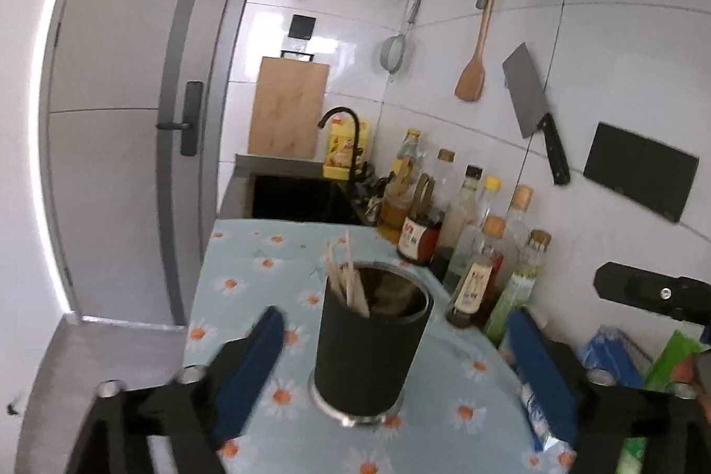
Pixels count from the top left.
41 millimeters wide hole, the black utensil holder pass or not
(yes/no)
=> no
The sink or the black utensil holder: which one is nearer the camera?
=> The black utensil holder, it seems.
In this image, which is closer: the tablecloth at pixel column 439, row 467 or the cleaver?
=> The tablecloth is in front.
